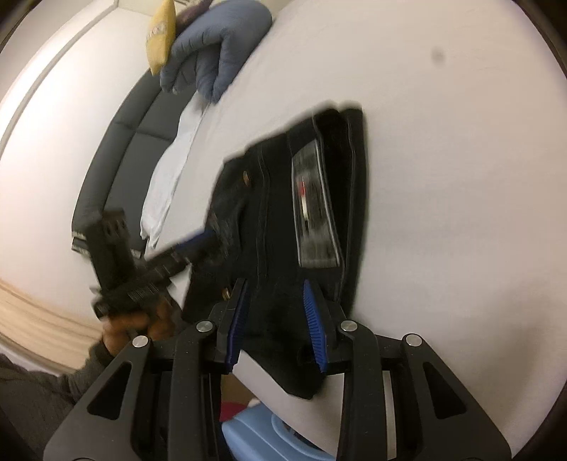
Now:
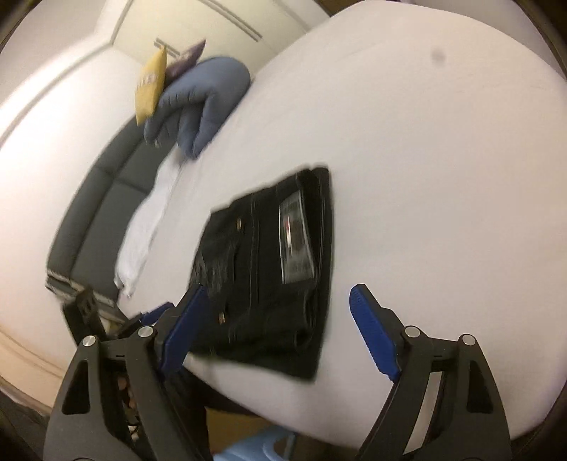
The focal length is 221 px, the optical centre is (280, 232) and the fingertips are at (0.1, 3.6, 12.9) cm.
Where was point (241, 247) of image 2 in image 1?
[248, 207]
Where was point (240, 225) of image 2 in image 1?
[247, 180]
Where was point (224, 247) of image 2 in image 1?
[233, 206]
